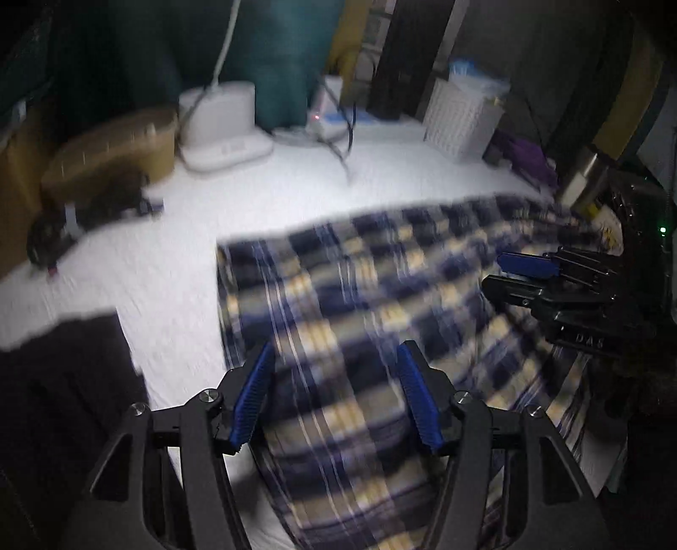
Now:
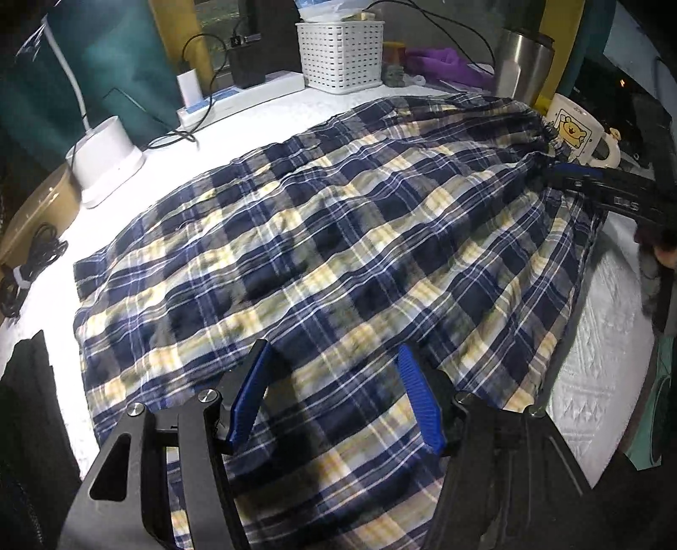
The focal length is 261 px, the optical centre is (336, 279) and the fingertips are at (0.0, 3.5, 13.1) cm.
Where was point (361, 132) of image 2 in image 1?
[501, 220]
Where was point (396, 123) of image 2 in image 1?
[520, 219]
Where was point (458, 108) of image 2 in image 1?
[557, 220]
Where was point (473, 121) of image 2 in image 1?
[563, 232]
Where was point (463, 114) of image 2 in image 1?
[560, 227]
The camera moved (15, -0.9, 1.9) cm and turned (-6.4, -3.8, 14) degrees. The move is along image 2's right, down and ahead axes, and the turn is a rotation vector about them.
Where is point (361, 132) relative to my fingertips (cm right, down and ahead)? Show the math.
Same point in image 1: (501, 220)
Lens distortion: too large to triangulate
Depth by eye: about 19.4 cm
Right of the camera: about 2.1 cm
Down from the camera: about -12.4 cm
From the fingertips = (right, down, depth) - fingertips = (2.1, -12.4, 19.4) - (0.0, 3.5, 13.1) = (2.1, -15.9, 6.3) cm
If I closed now, would that point be between the fingertips? no
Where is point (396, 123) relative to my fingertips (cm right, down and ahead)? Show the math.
Same point in image 1: (520, 219)
Lens distortion: too large to triangulate
Depth by eye: about 19.5 cm
Right of the camera: about 5.3 cm
Down from the camera: about -13.7 cm
From the fingertips = (right, down, depth) - fingertips = (5.3, -13.7, 19.5) - (0.0, 3.5, 13.1) = (5.3, -17.2, 6.4) cm
If I closed now, would that point be between the fingertips? no
